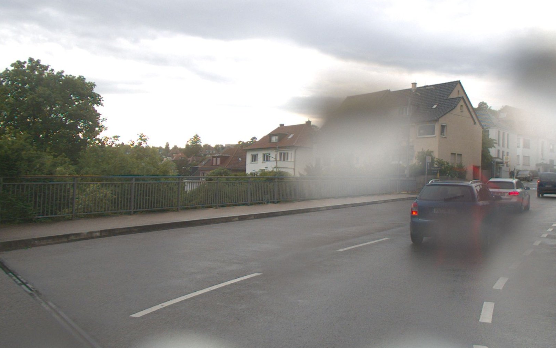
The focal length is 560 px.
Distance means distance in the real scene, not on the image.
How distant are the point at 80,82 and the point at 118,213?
20918 mm

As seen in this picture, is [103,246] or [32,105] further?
[32,105]

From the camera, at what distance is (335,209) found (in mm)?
25068

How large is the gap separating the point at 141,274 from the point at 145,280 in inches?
17.1

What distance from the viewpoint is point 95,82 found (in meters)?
39.7

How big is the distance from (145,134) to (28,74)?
62.6ft

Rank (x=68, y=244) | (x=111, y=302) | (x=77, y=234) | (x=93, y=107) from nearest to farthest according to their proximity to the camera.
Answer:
(x=111, y=302), (x=68, y=244), (x=77, y=234), (x=93, y=107)

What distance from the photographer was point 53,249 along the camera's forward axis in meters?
11.5

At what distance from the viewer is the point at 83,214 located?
55.9 ft

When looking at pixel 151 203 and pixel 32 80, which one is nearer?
pixel 151 203

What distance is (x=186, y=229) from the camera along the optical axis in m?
15.6

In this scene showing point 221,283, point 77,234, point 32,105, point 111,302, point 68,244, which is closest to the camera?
point 111,302

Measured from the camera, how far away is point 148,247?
11753 millimetres

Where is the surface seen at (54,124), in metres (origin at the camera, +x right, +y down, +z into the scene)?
(-14.19, -3.00, 36.02)

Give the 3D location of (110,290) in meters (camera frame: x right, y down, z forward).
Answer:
(-2.13, 1.42, 7.21)

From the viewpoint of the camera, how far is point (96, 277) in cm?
827

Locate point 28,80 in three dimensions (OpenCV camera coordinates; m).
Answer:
(-15.70, -5.61, 35.68)

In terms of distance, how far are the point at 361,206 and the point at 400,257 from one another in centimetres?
1699

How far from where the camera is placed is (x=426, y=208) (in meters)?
11.7

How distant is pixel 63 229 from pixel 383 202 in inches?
782

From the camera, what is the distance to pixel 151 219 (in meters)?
16.7

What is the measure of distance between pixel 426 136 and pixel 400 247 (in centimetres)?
5324
